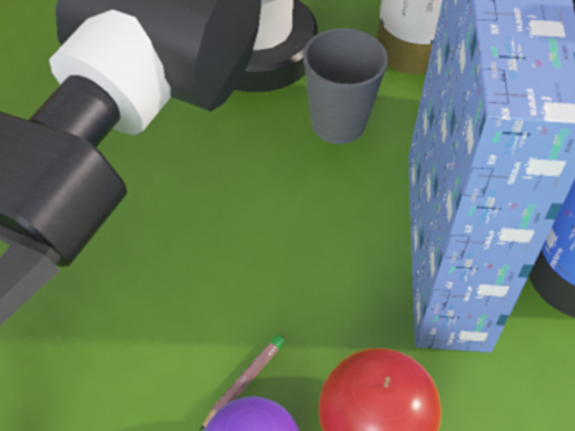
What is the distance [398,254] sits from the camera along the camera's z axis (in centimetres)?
67.5

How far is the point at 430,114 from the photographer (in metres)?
0.616

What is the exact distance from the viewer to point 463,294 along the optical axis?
22.04 inches

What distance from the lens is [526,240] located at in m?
0.504

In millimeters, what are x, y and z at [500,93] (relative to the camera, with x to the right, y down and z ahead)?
(112, -64, 429)

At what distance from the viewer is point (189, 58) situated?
489 mm

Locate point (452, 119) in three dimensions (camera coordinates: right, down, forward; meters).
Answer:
(0.105, -0.061, 0.519)

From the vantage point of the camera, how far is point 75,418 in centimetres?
58.7

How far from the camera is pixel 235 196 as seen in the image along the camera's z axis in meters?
0.707

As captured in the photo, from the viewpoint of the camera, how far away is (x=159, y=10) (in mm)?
489

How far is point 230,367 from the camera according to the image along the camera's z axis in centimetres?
61.3
